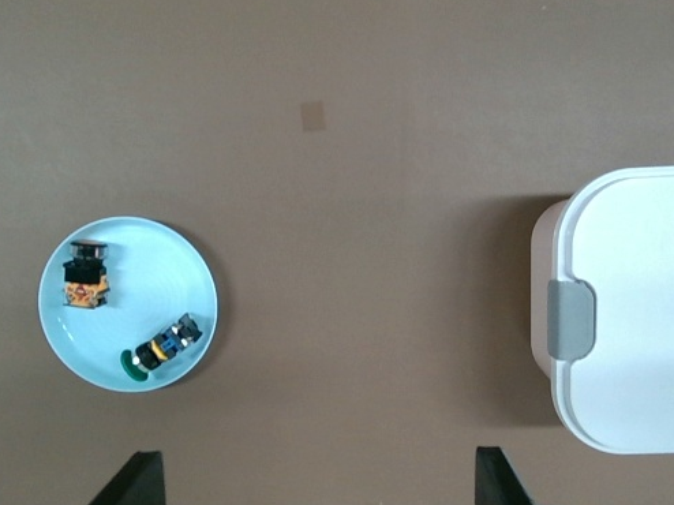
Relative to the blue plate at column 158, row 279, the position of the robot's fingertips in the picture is lower.
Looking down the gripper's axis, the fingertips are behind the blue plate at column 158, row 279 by 397 mm.
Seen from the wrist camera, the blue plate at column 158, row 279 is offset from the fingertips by 200 mm left.
